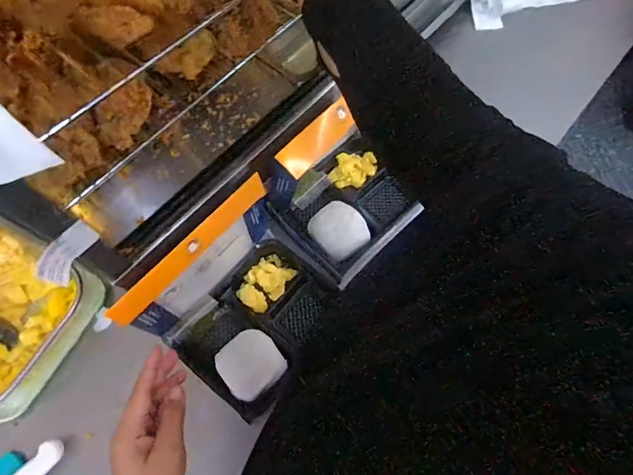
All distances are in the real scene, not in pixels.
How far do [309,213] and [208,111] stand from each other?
0.222m

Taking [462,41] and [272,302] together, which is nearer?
[272,302]

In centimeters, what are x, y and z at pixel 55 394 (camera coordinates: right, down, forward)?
(-36.9, 22.3, 55.8)

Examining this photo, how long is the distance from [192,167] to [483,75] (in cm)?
70.3

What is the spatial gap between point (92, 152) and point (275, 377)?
349 millimetres

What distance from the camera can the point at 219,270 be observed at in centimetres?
58.4

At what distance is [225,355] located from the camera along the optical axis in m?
0.549

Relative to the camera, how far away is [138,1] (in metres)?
0.358

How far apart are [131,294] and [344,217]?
33.3 cm

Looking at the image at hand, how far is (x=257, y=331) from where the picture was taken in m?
0.556

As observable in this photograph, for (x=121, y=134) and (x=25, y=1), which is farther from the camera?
(x=121, y=134)

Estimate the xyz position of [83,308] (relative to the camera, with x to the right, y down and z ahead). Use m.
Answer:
(-0.331, 0.101, 0.561)

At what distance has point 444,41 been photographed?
88.5 cm

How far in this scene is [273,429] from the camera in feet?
1.219

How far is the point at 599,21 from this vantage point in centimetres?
78.3

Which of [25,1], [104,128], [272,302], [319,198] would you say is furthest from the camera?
[319,198]

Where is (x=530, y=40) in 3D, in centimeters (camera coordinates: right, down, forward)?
(45.7, -42.2, 84.5)

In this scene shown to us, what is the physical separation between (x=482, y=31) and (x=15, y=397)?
106.5 cm

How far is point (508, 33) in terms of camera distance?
0.857 metres

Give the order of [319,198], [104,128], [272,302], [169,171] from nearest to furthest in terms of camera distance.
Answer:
[104,128]
[169,171]
[272,302]
[319,198]

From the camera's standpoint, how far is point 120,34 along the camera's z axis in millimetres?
338

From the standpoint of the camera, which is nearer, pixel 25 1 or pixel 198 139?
pixel 25 1

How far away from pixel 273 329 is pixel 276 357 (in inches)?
1.71
